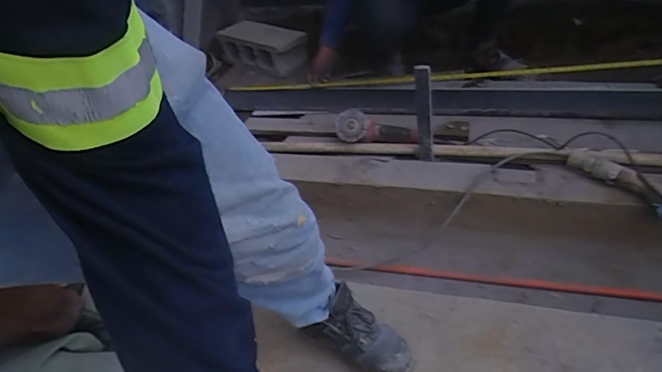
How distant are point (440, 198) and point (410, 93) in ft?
1.282

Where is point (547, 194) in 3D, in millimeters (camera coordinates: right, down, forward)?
(550, 21, 1087)

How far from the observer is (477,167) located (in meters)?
1.215

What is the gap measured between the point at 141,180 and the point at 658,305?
4.054 ft

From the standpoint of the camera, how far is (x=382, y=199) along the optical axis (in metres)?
1.208

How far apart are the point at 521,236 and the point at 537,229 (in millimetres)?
48

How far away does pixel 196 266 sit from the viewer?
268 mm

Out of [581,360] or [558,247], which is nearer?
[581,360]

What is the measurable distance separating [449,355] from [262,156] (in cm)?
61.5

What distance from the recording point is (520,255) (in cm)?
118.0

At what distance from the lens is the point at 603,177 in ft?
3.510

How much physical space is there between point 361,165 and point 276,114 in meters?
0.462

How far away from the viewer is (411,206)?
1239 mm

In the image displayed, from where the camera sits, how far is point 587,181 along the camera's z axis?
3.543ft

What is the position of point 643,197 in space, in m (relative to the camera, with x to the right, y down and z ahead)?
(0.753, 0.028, 1.019)

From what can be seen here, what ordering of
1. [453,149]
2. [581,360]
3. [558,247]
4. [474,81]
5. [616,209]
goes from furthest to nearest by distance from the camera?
1. [474,81]
2. [453,149]
3. [558,247]
4. [616,209]
5. [581,360]

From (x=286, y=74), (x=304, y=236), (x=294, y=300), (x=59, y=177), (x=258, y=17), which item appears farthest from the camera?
(x=258, y=17)

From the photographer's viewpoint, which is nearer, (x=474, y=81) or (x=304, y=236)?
(x=304, y=236)

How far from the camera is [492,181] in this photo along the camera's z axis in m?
1.153

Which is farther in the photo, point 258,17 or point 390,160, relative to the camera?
point 258,17

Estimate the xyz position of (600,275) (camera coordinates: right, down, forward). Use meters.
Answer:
(0.714, 0.237, 1.130)

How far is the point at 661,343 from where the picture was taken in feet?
2.648

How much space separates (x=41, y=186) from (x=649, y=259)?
1272 mm
